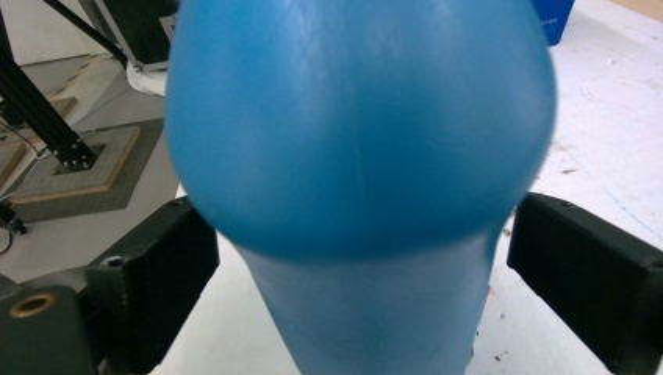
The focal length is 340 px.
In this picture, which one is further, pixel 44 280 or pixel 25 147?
pixel 25 147

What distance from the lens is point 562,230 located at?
7.8cm

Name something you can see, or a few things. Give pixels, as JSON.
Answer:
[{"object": "bottle", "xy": [355, 157]}]

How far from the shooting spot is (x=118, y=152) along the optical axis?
4.842 ft

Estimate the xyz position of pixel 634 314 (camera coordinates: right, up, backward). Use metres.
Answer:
(0.054, -0.023, -0.060)

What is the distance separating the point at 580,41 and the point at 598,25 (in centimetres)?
4.5

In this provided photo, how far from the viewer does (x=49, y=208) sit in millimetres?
1315

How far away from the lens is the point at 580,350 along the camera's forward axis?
15.7cm

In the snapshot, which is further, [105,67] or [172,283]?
[105,67]

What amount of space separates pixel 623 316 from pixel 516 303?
0.127m

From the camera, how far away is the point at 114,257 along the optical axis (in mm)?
63

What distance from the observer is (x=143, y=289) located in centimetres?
6.5

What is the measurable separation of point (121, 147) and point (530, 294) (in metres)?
1.695

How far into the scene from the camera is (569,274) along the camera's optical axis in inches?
2.96

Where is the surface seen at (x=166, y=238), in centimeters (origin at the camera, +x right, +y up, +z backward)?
(-3.6, -1.1, -7.3)

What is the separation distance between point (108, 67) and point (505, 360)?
274.4 centimetres

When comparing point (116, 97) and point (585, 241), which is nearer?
point (585, 241)

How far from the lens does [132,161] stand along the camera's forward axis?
1455 mm
